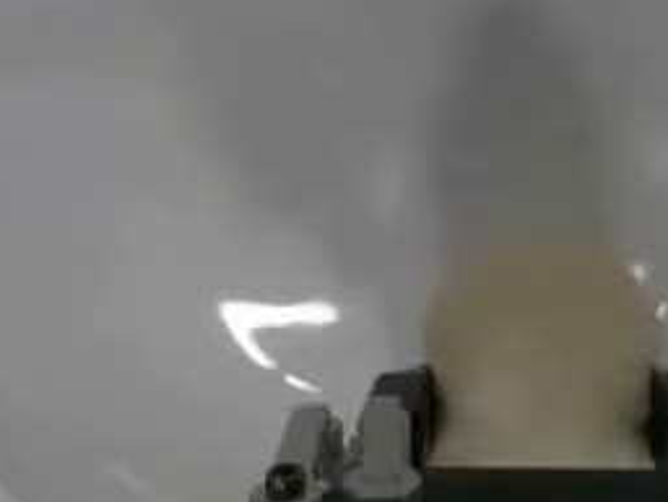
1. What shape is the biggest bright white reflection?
a sideways V
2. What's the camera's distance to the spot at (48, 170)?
25.8cm
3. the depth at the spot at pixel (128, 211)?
25.8cm
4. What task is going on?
can't tell from this view
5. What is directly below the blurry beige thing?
a black edge
